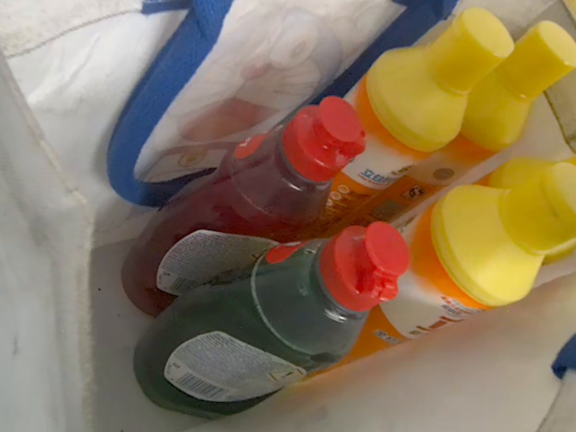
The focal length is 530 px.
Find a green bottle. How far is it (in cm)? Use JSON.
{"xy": [248, 334], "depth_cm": 24.0}
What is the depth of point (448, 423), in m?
0.221
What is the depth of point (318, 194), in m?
0.241
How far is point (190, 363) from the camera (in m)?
0.280
